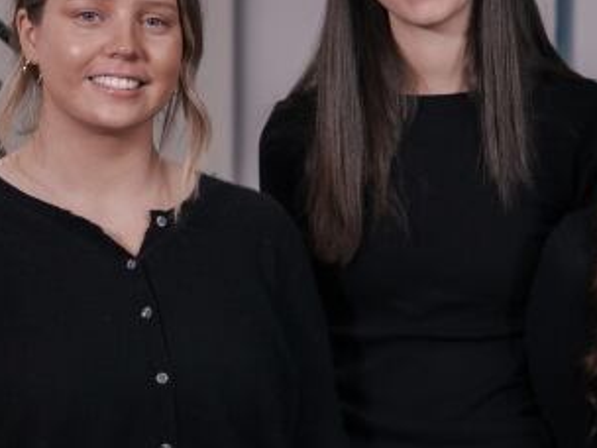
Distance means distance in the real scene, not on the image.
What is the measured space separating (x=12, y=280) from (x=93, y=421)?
0.15 metres

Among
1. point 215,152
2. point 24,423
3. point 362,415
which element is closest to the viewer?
point 24,423

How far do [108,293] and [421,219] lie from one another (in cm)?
44

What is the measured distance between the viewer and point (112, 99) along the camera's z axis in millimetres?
1527

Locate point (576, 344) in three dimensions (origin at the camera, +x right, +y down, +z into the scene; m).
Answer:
(0.30, 0.13, 1.70)

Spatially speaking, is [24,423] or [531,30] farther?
[531,30]

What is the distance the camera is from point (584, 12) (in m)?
3.30

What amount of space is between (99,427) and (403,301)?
1.48ft

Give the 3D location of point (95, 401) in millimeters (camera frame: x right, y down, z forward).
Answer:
(-185, 162, 1452)

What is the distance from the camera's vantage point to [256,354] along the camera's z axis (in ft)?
5.05

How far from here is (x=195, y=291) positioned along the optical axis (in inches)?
60.3

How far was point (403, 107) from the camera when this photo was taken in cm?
185

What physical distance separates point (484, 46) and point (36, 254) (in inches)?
24.6

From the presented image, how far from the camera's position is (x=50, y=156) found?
1.57 meters

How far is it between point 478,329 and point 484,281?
0.05 m

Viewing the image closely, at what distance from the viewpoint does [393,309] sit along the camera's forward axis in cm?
178

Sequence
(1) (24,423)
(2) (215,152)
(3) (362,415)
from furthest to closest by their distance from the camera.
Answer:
(2) (215,152)
(3) (362,415)
(1) (24,423)

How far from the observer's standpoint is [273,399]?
1.55 meters

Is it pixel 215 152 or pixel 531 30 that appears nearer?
pixel 531 30

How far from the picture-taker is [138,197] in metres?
1.57

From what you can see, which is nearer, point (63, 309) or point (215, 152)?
point (63, 309)

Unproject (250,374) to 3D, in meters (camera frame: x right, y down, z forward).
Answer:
(-0.05, 0.14, 1.53)

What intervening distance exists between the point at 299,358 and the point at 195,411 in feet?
0.51
